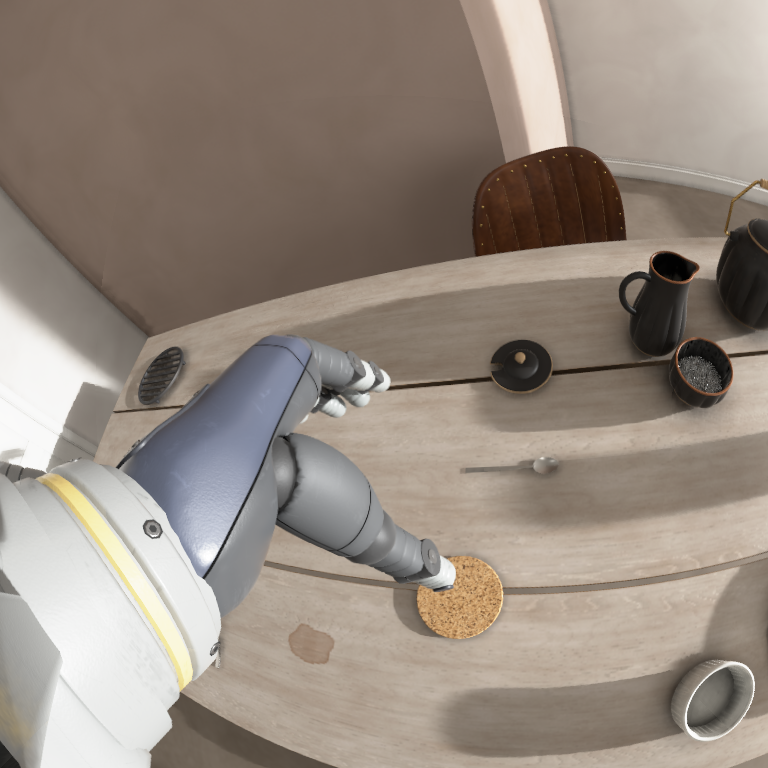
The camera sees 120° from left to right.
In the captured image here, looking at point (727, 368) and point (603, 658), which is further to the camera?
point (727, 368)

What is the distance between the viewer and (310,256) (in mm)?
1380

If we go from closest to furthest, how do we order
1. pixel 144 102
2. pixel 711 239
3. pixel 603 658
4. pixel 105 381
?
pixel 603 658
pixel 711 239
pixel 144 102
pixel 105 381

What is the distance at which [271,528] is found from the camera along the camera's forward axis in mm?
85

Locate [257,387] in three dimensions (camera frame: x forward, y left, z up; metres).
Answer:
(0.102, 0.037, -0.001)

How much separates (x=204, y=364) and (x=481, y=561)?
0.726 metres

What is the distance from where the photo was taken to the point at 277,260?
4.630 feet

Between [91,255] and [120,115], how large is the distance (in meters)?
0.887

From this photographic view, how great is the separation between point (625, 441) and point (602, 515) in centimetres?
9.9

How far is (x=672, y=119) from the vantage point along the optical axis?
121.8 centimetres

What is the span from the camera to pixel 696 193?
4.695 feet

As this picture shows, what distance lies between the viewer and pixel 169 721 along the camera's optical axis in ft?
0.125

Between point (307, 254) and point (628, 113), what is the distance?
1.983 meters

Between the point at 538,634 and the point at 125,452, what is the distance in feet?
3.064

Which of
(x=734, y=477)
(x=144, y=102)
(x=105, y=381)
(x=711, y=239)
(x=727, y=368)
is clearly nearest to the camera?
(x=734, y=477)

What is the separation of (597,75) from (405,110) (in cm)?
149.6

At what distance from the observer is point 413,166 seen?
100.7cm

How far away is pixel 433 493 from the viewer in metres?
0.448

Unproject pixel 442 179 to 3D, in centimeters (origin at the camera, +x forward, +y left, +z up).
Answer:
(103.3, -18.6, 64.9)

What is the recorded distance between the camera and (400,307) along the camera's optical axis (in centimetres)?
65.1

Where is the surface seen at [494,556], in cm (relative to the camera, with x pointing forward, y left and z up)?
(37.8, -12.7, -19.8)

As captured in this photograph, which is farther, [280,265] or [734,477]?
[280,265]

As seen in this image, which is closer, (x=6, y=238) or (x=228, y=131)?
(x=228, y=131)
